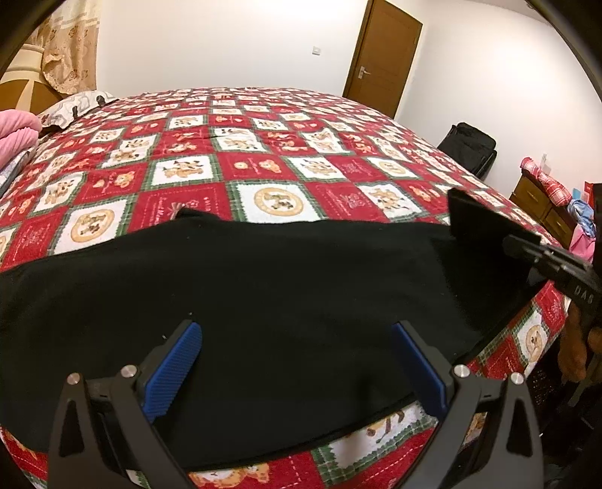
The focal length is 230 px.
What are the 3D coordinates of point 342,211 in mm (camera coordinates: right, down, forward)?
(53, -50, 247)

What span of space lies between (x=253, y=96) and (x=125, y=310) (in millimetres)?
935

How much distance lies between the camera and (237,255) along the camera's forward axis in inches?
5.66

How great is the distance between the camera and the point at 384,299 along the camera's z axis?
154mm

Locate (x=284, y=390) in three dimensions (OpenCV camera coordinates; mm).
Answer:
(-5, 70, 106)

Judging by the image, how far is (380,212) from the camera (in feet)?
0.881

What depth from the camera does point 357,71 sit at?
1873mm

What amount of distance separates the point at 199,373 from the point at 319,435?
73 mm

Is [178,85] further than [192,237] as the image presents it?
Yes

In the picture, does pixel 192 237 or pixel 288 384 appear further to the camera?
pixel 192 237

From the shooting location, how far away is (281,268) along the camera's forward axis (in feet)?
0.484

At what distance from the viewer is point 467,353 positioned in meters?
0.144

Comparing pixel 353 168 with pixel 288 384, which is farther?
pixel 353 168

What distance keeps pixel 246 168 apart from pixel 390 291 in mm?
219

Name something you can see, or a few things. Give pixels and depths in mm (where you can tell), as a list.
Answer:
- dark bag [468, 149]: 1605 mm
- brown door [383, 56]

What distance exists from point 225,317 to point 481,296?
24.0 cm

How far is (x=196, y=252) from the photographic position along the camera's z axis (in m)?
0.137

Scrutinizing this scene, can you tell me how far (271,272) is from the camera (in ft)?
0.473
